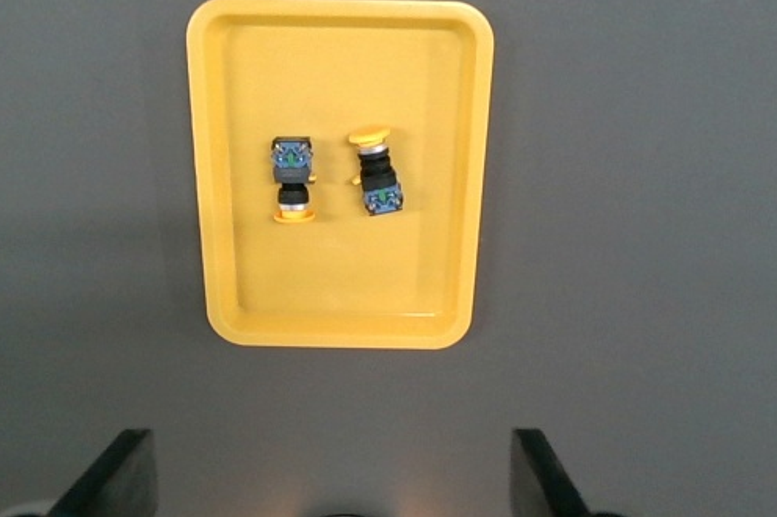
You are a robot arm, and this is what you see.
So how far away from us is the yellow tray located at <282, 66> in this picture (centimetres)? 55.5 cm.
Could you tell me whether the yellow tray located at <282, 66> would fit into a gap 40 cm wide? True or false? True.
